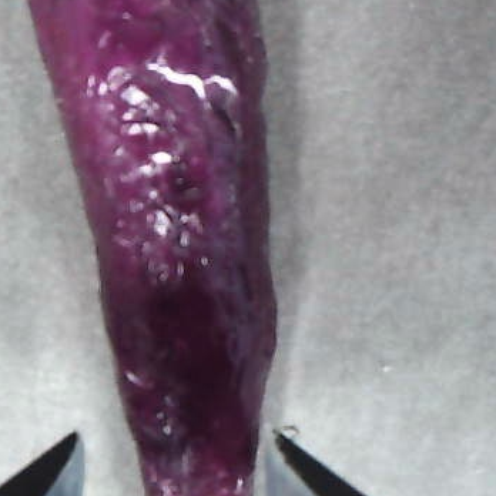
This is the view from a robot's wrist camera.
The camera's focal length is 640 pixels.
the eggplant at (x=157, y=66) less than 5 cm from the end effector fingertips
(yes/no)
no

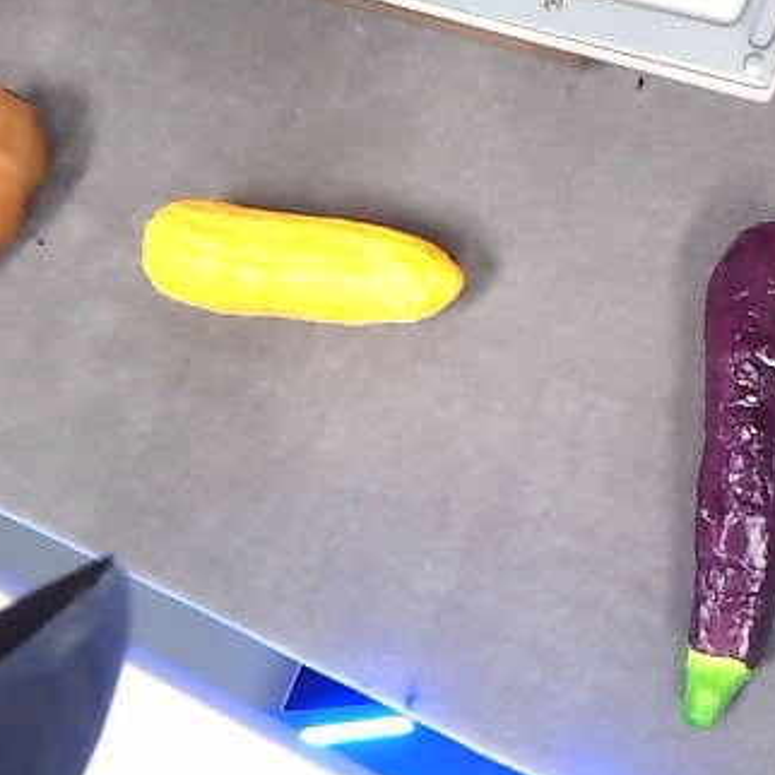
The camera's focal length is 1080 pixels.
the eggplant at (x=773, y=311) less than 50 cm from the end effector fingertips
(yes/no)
yes

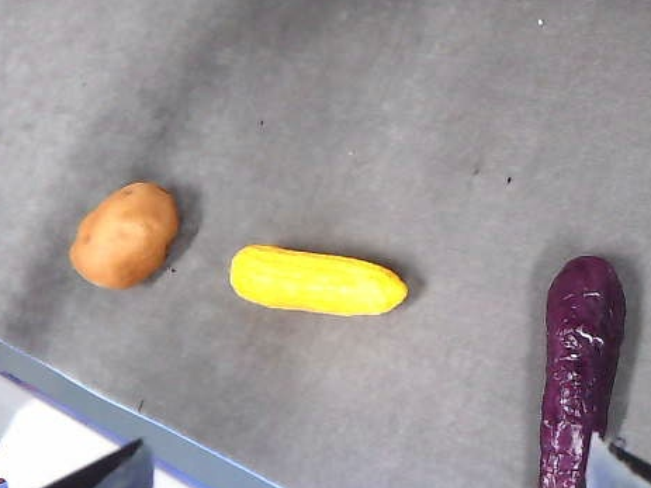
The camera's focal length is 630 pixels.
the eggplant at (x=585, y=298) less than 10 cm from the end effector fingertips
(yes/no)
no

